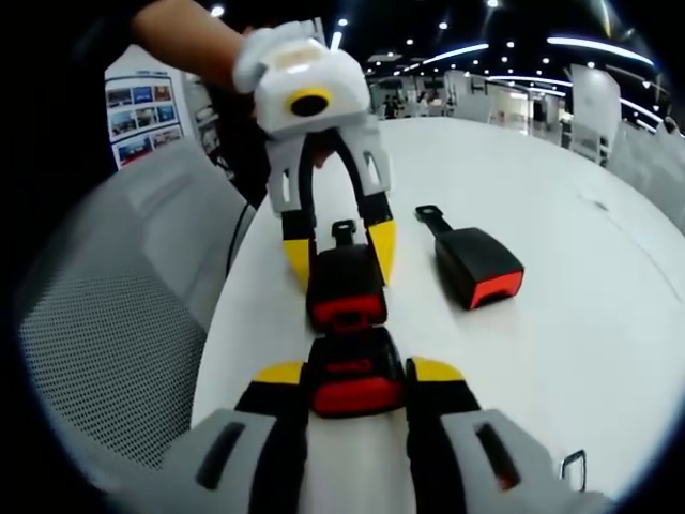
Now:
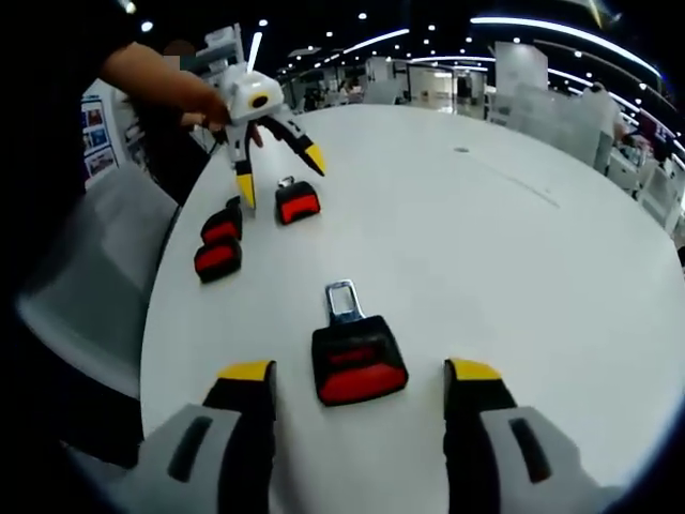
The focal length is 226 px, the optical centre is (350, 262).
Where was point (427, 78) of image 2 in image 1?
[503, 98]
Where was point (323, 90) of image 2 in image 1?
[402, 99]
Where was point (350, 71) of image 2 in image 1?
[429, 82]
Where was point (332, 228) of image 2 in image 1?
[538, 334]
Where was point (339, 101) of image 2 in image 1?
[420, 112]
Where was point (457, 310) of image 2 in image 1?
out of view
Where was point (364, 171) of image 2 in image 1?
[530, 223]
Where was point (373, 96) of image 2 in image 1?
[464, 112]
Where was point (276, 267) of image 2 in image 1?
hidden
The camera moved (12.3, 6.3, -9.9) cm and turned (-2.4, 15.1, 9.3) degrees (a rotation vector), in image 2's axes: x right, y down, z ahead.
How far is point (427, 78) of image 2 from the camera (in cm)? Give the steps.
In image 1: (503, 98)
Lens distortion: too large to triangulate
Depth by eye ~ 410.5 cm
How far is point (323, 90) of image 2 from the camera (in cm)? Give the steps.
In image 1: (402, 99)
Lens distortion: too large to triangulate
Depth by eye ~ 438.7 cm
